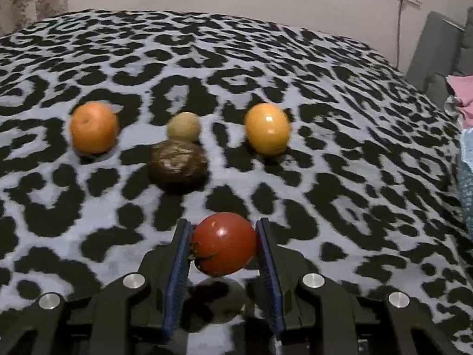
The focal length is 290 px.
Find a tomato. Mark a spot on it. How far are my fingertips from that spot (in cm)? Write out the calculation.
Where the fingertips would meet: at (222, 228), depth ≈ 13.1 cm
Tomato: at (224, 243), depth ≈ 10.9 cm
Forward = object depth − fingertip depth = 10.9 − 13.1 = -2.2 cm
Right of the fingertips ≈ 0.1 cm
Down from the fingertips ≈ 0.0 cm
Distance = √(forward² + right² + down²) = √((-2.2)² + 0.1² + 0.0²) = 2.2 cm
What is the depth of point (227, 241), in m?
0.109
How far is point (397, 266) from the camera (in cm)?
16.4
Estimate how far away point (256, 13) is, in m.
1.096
